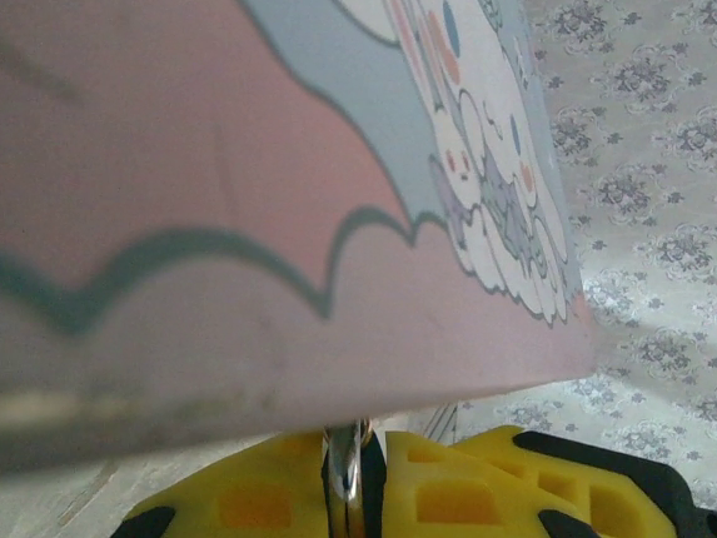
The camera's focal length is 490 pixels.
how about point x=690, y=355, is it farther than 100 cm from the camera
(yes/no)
No.
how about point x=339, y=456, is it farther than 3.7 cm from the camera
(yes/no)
Yes.
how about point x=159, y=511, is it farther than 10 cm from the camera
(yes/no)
No.
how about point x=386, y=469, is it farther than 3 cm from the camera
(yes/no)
Yes.
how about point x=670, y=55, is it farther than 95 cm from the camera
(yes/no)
No.
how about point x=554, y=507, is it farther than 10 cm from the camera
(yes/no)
No.
